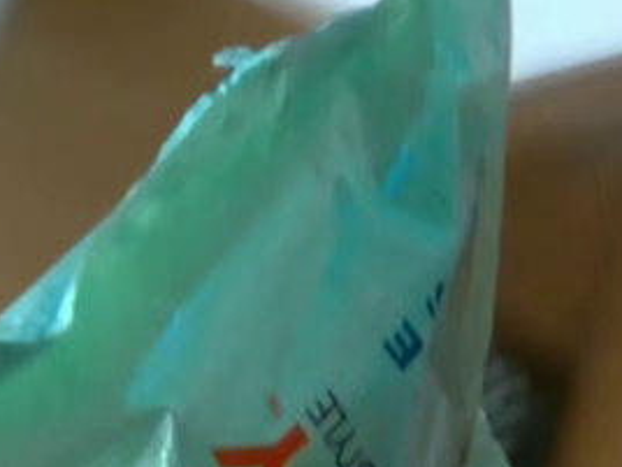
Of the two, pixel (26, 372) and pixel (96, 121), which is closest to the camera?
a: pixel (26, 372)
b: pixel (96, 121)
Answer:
a
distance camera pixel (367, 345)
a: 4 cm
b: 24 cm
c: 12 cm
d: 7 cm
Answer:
d
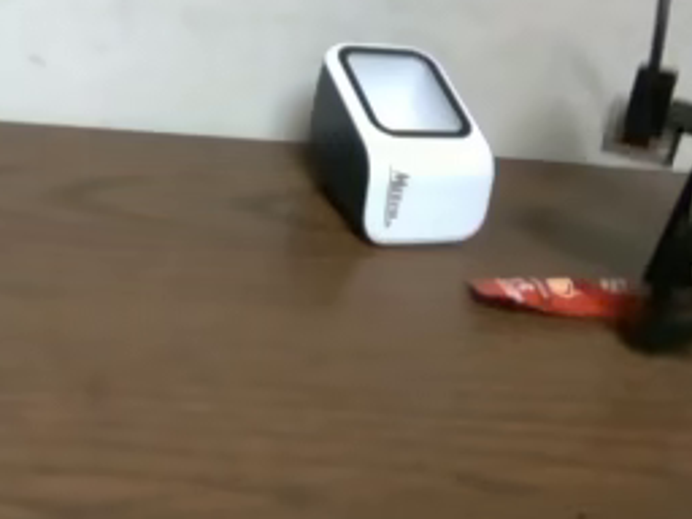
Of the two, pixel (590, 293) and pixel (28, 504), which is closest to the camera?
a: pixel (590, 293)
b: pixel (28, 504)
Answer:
b
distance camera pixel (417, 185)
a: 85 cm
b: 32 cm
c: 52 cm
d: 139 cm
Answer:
c
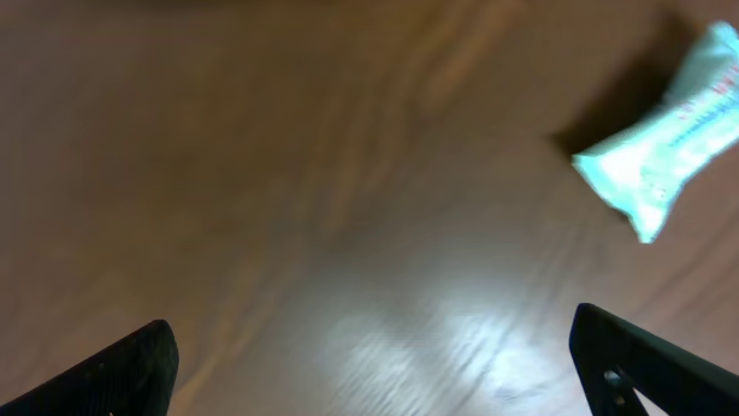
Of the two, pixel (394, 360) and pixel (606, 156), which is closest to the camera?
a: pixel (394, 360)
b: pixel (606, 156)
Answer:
b
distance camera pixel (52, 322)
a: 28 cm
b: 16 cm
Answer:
a
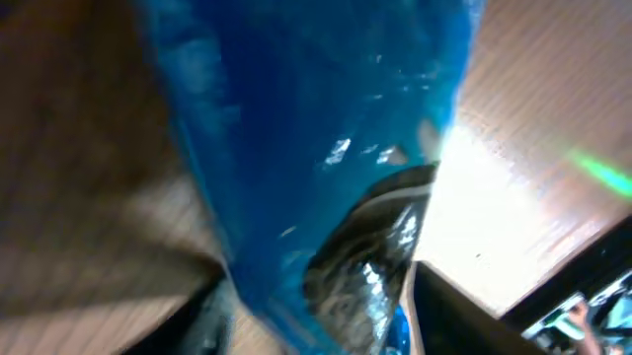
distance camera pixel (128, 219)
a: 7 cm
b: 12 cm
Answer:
a
